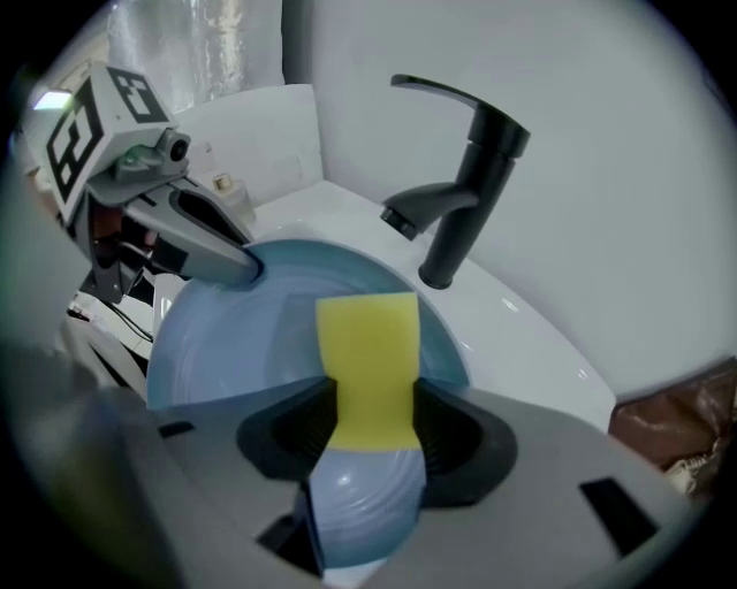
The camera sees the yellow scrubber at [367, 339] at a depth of 11 centimeters.
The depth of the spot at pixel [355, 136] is 27 centimeters.
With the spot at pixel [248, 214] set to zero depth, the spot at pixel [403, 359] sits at -15 centimeters.
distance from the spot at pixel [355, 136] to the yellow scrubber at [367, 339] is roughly 37 centimeters
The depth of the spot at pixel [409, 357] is 10 centimeters.
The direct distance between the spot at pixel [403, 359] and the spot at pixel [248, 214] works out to 34 centimeters.
